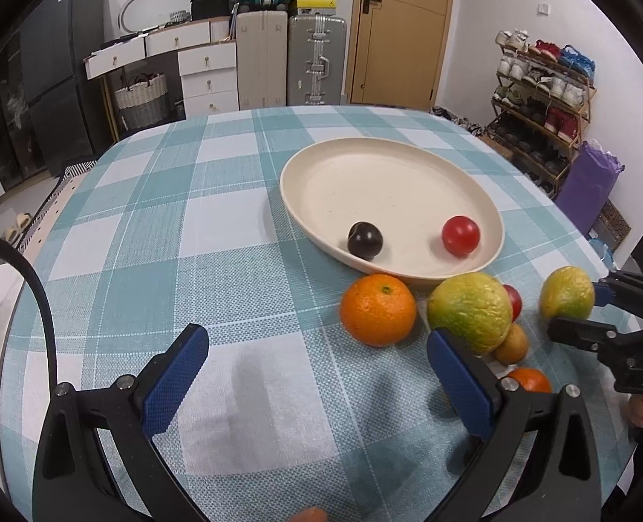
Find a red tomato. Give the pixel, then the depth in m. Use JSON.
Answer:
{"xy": [460, 235], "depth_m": 0.199}

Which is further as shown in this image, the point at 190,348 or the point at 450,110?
the point at 450,110

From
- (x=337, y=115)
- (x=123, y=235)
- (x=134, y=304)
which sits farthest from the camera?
(x=337, y=115)

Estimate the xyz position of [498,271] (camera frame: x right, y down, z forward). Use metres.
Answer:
(0.173, 0.011, 0.213)

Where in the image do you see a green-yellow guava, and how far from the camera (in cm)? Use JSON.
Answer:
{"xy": [471, 311], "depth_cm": 12.9}

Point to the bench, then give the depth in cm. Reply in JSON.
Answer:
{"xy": [154, 222], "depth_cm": 22.8}

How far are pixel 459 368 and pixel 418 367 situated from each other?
0.088 metres

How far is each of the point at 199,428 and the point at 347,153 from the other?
316mm

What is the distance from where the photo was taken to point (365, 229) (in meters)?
0.198

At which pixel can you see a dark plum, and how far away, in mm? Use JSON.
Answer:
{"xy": [364, 240], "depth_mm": 195}

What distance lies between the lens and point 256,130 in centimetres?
38.1

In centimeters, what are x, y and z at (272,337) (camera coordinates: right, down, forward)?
(-3.2, 5.0, 16.5)

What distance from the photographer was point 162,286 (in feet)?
0.592

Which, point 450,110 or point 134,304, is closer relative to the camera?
point 134,304

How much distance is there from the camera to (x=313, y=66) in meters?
1.347

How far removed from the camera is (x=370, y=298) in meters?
0.146

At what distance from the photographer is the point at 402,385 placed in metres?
0.147

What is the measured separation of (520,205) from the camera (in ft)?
0.981

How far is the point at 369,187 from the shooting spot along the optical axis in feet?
0.901

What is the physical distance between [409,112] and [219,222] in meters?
0.526

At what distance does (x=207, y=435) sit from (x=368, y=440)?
0.093 metres

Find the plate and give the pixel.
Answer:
[295,205]
